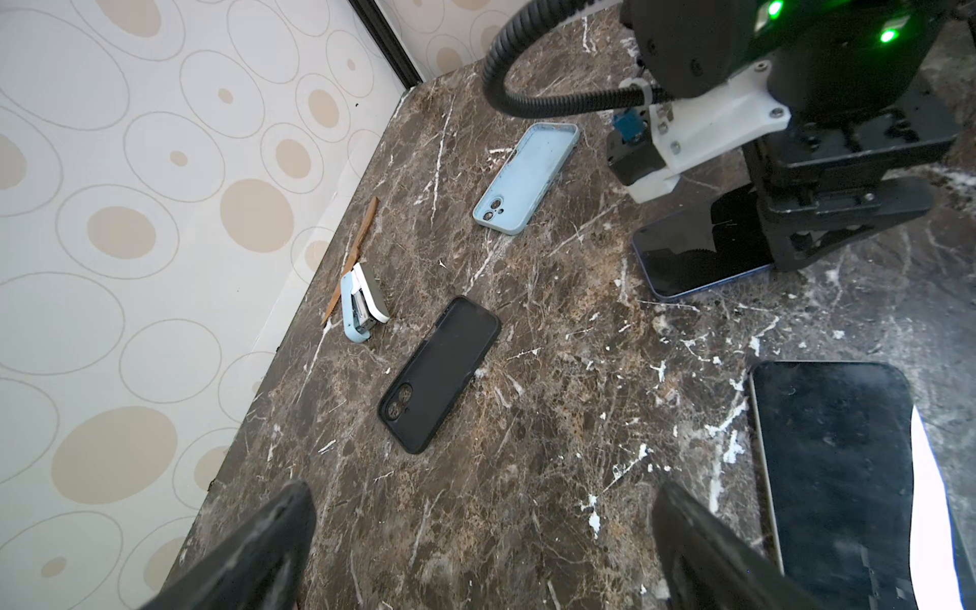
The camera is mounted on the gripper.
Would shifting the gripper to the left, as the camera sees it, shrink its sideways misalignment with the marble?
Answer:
no
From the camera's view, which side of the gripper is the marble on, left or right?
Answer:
right
